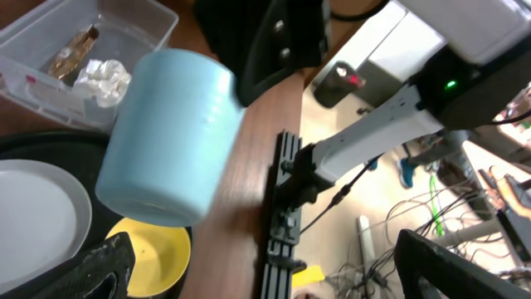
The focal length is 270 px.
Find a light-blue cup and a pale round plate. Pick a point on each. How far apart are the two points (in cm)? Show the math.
Light-blue cup: at (181, 109), depth ≈ 13.8 cm
Pale round plate: at (45, 199), depth ≈ 39.4 cm
Gap across the image ≈ 29.8 cm
Depth gap = 39.4 - 13.8 = 25.6 cm
Straight-line distance = √(gap across the image² + depth gap²) = √(29.8² + 25.6²) = 39.3 cm
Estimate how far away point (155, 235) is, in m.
0.435
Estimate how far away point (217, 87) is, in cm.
15.2
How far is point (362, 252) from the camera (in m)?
1.784
